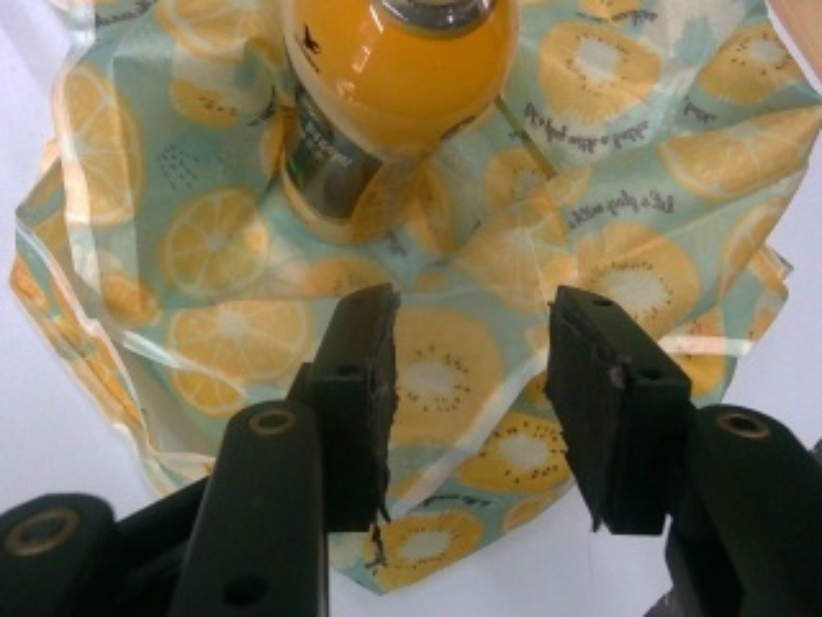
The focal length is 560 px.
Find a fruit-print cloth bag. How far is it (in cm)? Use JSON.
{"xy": [612, 186], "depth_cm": 19.3}
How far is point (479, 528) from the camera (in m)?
0.219
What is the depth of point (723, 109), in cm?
21.1
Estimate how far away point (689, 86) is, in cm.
20.5
